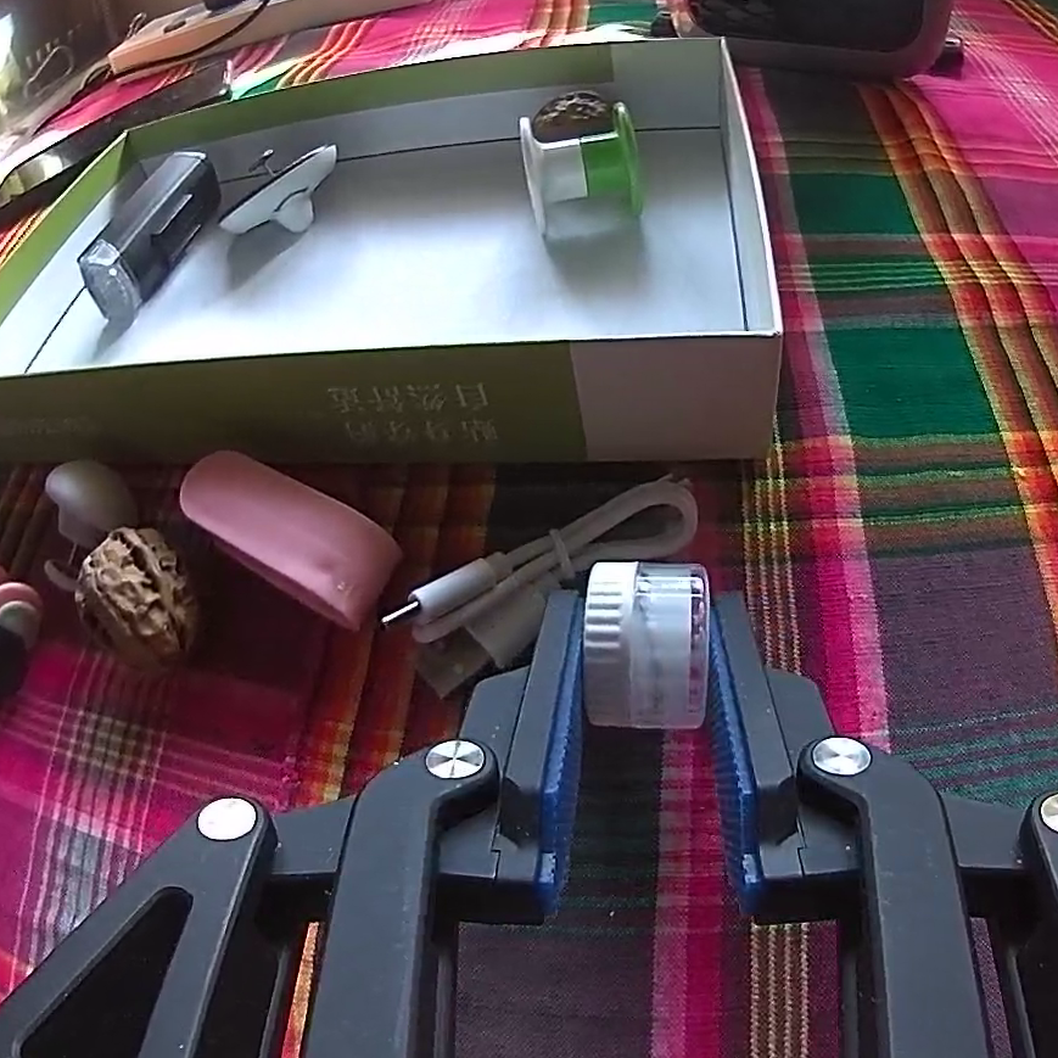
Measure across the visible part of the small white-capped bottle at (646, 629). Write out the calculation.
Physical span ≈ 2.6 cm
Endpoints: (642, 728), (649, 564)
Span in the image = √((649 - 642)² + (728 - 564)²) = 164 px
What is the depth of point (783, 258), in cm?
20.1
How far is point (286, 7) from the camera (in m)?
0.387
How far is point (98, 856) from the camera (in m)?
0.103
